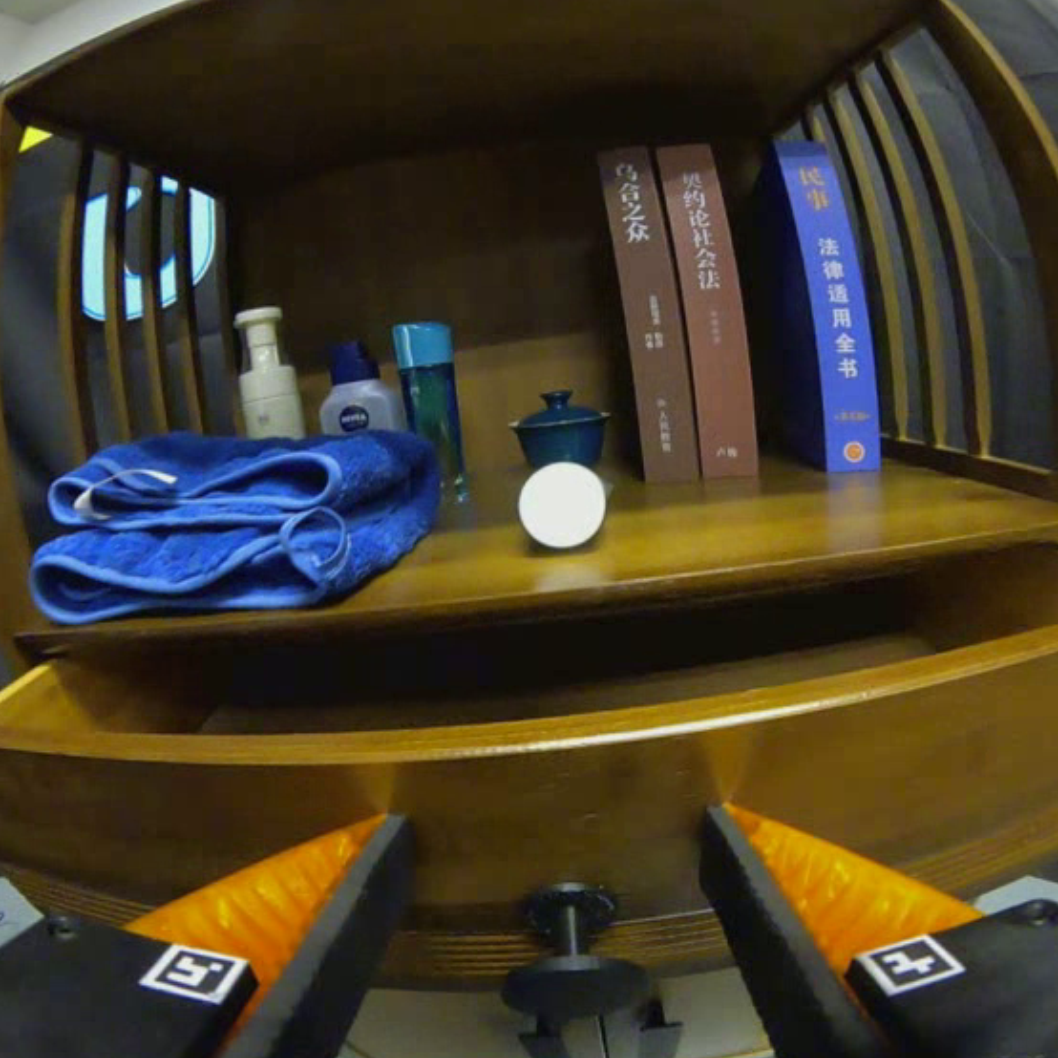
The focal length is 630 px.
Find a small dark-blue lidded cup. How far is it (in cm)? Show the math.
Location: (560, 428)
Endpoints: (512, 430), (606, 427)
Size in pixels = √((606 - 512)² + (430 - 427)²) = 94 px
True size ≈ 6.7 cm
Depth = focal length × true size / size in pixels = 630 × 6.7 / 94 = 44.9 cm
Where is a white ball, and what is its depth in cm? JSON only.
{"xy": [562, 505], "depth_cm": 25.5}
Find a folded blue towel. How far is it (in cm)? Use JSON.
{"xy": [233, 520], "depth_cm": 22.6}
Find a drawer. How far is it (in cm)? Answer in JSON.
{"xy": [577, 759], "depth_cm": 13.0}
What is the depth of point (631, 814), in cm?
13.4
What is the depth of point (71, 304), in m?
0.259
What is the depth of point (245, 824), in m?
0.134
